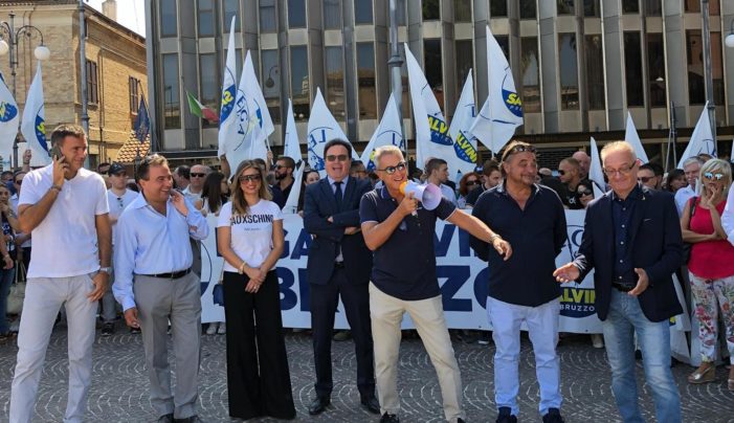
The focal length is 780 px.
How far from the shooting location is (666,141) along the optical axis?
110 ft

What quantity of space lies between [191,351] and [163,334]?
9.8 inches

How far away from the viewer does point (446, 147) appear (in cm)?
1397

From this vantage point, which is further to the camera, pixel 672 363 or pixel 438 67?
pixel 438 67

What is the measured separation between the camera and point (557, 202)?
5.61 m

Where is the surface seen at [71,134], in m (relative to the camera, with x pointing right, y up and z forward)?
(-2.06, 0.54, 5.43)

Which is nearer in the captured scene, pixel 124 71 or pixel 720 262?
pixel 720 262

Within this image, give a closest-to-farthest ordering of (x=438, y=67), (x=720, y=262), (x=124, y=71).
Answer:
(x=720, y=262) < (x=438, y=67) < (x=124, y=71)

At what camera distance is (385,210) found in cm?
557

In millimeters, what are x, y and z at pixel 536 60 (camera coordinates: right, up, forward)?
(7351, 6557, 33719)

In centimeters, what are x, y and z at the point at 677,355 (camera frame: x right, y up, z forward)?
(305, -141, 763)

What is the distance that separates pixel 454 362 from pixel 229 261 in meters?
1.90

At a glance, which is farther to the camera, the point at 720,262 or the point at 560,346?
the point at 560,346

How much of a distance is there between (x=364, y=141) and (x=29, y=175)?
28627 millimetres

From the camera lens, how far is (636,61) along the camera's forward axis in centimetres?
3316

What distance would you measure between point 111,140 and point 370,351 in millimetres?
41572

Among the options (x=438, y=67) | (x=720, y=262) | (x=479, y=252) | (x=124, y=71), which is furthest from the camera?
(x=124, y=71)

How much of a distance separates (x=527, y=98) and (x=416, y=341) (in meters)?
26.3

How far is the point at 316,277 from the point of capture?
640cm

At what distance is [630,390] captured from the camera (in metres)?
5.09

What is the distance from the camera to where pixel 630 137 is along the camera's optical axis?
13859 millimetres

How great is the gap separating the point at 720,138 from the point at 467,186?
25502 mm

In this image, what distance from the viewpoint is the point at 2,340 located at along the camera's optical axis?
379 inches
